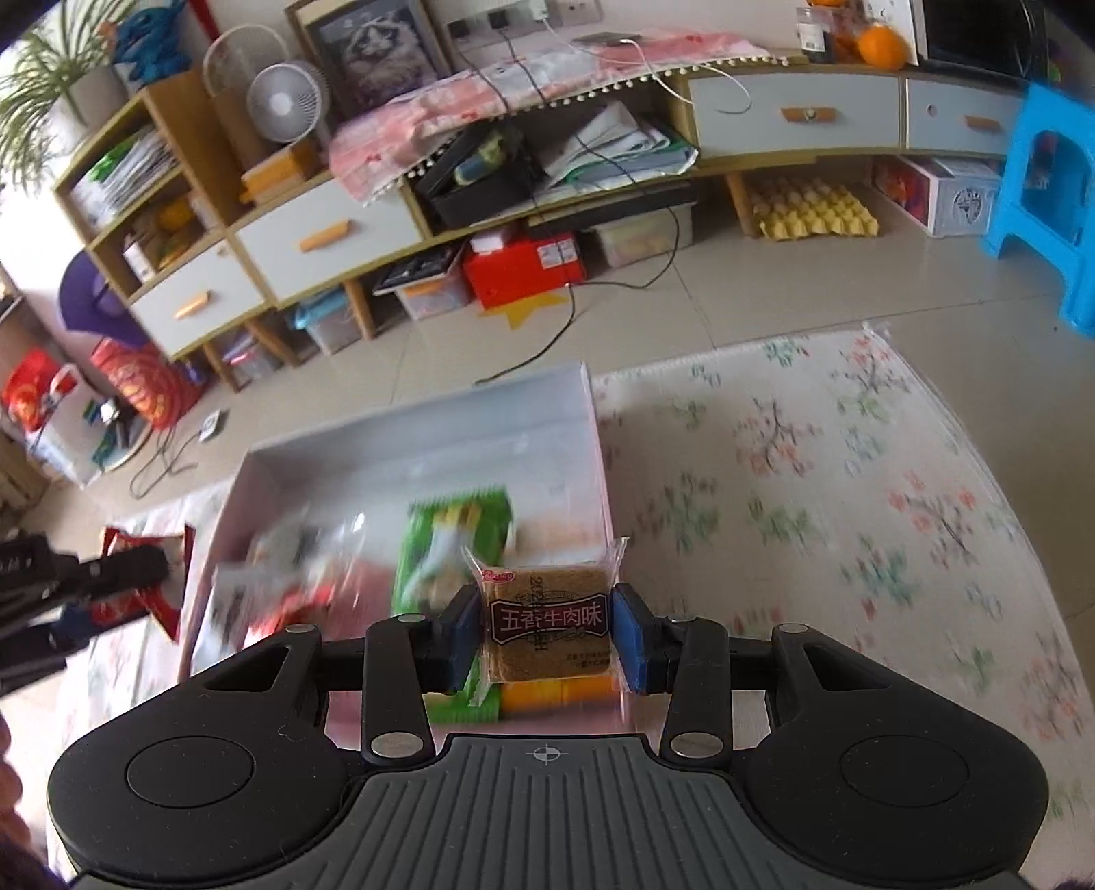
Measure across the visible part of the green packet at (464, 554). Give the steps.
True size ≈ 4.7 cm
Edges: (402, 541), (499, 562)
Apparent size = sqrt((499 - 402)^2 + (562 - 541)^2) = 99 px
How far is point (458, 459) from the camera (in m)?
0.316
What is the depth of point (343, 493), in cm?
32.3
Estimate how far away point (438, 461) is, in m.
0.319
